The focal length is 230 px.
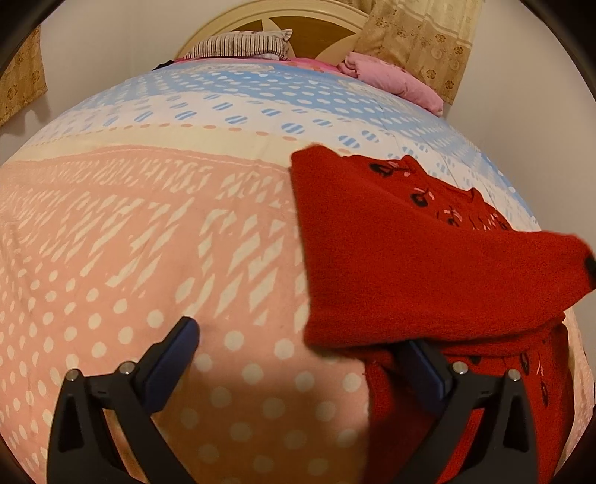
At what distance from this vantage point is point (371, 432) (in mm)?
80

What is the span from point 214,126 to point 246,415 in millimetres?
281

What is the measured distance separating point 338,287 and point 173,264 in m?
0.09

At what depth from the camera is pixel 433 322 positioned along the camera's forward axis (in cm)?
9.0

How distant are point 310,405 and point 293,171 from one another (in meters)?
0.17

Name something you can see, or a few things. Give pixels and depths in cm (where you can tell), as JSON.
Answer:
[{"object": "pink blanket", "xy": [391, 78], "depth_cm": 80.2}, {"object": "red knitted sweater", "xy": [410, 261], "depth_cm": 12.1}, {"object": "striped pillow", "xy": [238, 45]}, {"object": "bed sheet", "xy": [149, 223], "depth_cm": 13.6}]

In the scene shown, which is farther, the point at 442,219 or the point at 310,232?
the point at 442,219

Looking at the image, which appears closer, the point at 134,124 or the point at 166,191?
the point at 166,191

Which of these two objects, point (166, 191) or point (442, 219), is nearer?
point (166, 191)

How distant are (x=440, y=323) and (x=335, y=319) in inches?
2.11

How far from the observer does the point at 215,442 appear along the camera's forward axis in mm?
70

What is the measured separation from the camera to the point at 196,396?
81mm

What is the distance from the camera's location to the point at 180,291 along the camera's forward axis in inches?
4.41

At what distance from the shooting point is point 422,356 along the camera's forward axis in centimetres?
7.5

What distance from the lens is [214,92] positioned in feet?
1.07

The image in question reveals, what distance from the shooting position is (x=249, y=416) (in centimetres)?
8.0

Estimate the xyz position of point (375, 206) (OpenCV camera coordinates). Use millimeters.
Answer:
(58, -33, 146)

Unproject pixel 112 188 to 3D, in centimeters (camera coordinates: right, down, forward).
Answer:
(-15.6, -5.9, 15.1)
